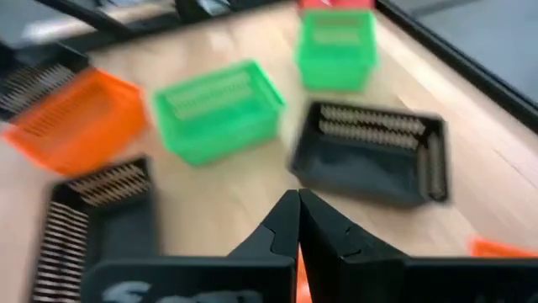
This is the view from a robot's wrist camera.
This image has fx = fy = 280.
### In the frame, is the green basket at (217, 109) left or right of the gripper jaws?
left

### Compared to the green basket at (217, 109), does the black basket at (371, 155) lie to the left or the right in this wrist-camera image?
right

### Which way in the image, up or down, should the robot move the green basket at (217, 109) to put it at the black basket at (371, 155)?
down

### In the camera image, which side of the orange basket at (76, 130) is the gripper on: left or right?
right

